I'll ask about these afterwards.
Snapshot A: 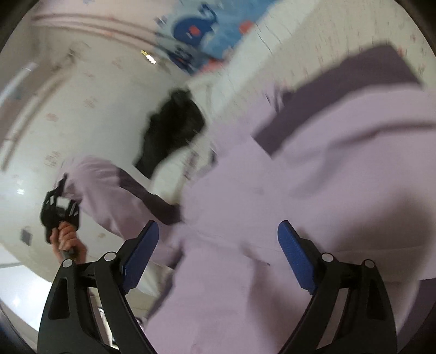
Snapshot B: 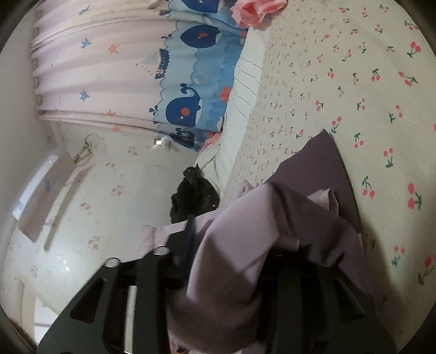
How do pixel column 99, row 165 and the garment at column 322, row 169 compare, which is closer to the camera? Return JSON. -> {"answer": "garment at column 322, row 169"}
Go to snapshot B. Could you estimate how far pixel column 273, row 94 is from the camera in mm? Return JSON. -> {"answer_mm": 354}
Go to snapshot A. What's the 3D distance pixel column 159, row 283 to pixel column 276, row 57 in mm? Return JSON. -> {"answer_mm": 769}
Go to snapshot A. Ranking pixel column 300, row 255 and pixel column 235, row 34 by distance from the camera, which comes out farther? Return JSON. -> {"answer": "pixel column 235, row 34"}
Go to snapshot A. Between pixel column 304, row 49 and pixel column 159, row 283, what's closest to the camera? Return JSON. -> {"answer": "pixel column 304, row 49"}
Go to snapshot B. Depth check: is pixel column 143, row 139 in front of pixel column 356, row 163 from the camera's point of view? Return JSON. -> {"answer": false}
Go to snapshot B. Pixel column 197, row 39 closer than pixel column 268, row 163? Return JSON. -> {"answer": false}
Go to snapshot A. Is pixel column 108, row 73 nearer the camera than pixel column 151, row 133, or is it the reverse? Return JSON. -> {"answer": "pixel column 151, row 133"}
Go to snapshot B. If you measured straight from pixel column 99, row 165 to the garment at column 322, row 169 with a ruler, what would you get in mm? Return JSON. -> {"answer_mm": 1806}
